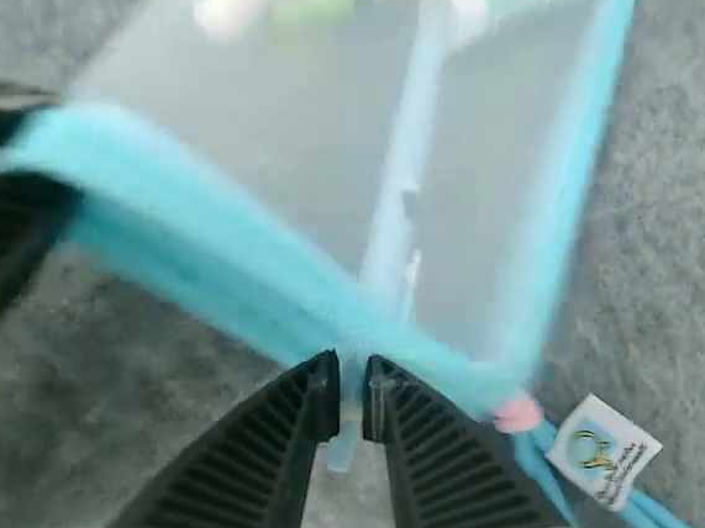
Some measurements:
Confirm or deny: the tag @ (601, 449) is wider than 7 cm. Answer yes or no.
No

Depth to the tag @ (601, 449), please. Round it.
20 cm

